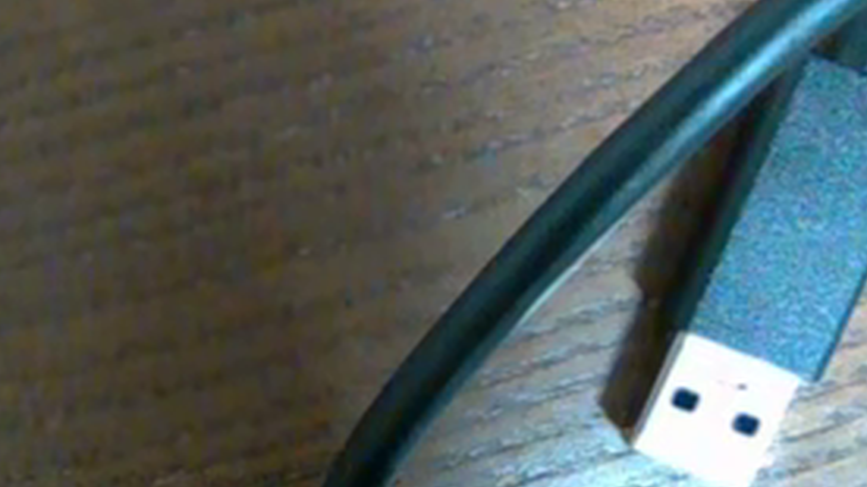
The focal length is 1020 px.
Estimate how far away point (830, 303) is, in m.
0.091
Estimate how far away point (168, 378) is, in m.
0.097
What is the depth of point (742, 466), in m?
0.096
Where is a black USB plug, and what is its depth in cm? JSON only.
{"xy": [837, 139], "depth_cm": 9.0}
